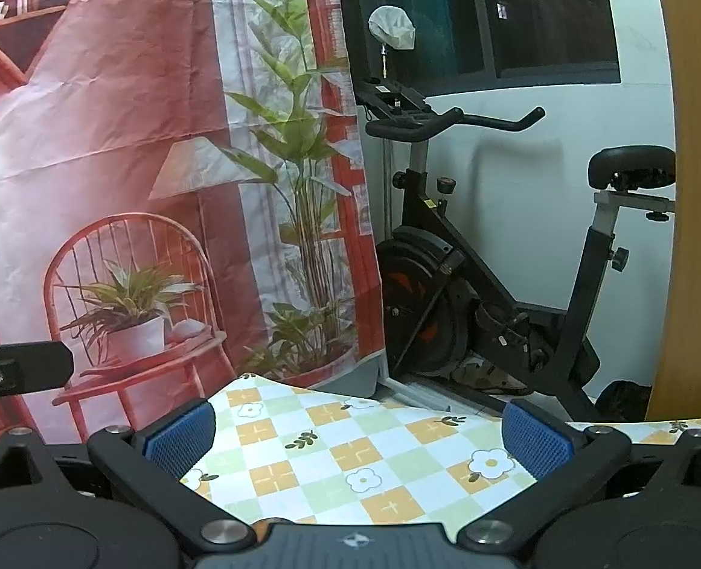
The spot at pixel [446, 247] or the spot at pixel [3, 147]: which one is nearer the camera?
The spot at pixel [3, 147].
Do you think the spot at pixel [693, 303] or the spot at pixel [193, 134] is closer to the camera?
The spot at pixel [693, 303].
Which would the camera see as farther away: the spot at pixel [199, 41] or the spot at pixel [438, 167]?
The spot at pixel [438, 167].
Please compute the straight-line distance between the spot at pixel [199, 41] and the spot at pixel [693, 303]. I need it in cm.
About 108.4 cm.
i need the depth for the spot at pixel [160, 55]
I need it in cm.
About 83.7 cm.
